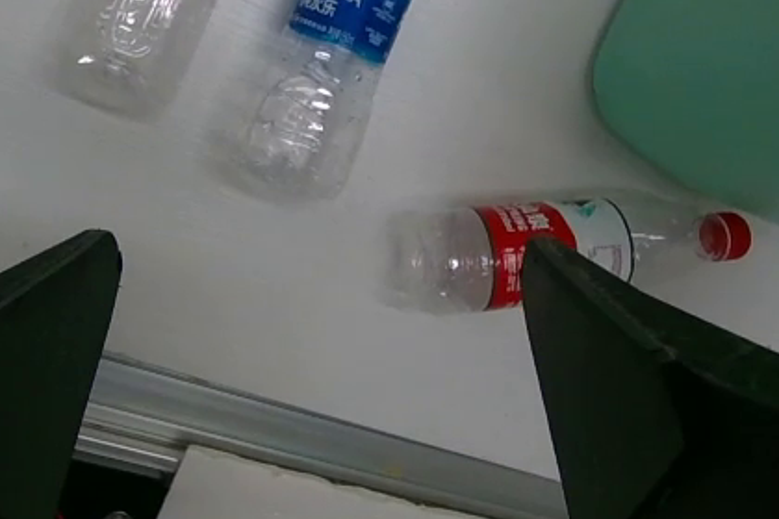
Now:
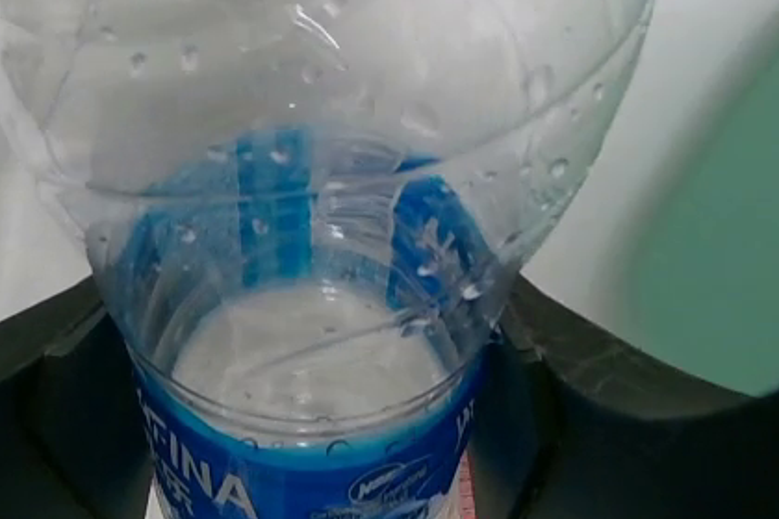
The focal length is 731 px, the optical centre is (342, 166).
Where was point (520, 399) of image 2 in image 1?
on the gripper
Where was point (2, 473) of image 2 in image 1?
on the gripper
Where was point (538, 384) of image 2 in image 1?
on the gripper
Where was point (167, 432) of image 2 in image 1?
on the gripper
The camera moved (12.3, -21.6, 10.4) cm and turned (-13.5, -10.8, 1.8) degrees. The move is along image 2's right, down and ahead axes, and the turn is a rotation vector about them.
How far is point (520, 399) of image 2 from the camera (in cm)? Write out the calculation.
Match in image 1: it moves with the camera, so can't triangulate
Depth by eye ≈ 8.7 cm
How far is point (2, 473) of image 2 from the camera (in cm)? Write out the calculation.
Match in image 1: it moves with the camera, so can't triangulate
Depth by eye ≈ 6.6 cm
